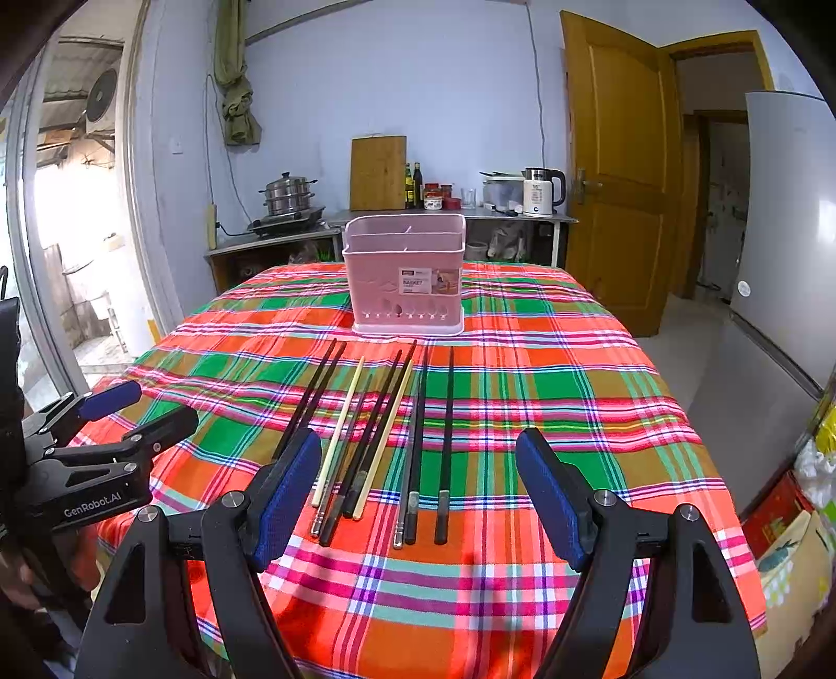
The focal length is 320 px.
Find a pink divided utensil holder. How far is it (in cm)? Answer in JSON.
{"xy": [402, 260], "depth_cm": 36.5}
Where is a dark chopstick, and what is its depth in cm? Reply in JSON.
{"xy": [442, 517], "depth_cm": 19.0}
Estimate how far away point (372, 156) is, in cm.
156.0
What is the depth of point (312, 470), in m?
0.100
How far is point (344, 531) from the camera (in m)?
0.184
